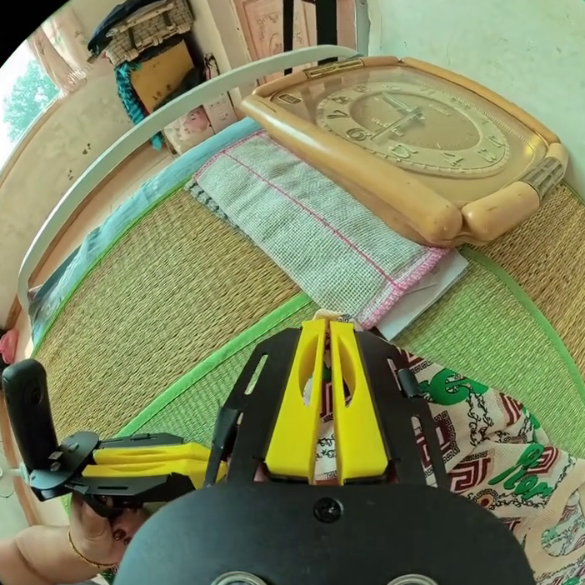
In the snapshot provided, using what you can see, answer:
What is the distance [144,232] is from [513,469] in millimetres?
561

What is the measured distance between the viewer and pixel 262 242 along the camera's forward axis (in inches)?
9.90

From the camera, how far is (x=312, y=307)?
227 millimetres

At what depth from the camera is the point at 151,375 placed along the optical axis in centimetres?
24.9

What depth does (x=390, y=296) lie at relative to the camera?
19.0 cm

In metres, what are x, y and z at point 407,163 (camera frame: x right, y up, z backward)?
(0.120, 0.146, -0.222)

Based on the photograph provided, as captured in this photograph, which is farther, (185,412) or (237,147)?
(237,147)

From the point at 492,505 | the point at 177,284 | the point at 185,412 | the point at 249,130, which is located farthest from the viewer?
the point at 249,130

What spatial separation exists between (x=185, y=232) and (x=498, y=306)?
393 millimetres

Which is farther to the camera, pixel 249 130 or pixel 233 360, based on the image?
pixel 249 130

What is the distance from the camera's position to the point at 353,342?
0.10m

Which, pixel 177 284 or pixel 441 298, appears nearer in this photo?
pixel 441 298

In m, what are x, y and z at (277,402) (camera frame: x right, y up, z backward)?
(-0.006, -0.037, -0.074)

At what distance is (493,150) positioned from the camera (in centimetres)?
21.2

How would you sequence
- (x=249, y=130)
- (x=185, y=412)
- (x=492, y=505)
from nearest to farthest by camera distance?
(x=492, y=505)
(x=185, y=412)
(x=249, y=130)

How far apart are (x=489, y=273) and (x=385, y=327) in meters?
0.14

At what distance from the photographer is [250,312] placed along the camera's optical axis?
0.24 metres

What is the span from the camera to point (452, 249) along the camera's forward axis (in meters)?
0.21

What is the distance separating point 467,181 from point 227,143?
0.37m

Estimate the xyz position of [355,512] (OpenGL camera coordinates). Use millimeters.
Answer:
(12, -47, -36)

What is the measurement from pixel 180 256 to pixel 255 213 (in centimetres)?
11.8

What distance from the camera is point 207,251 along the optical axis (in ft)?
0.95

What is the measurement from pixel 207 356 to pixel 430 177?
30.3 centimetres
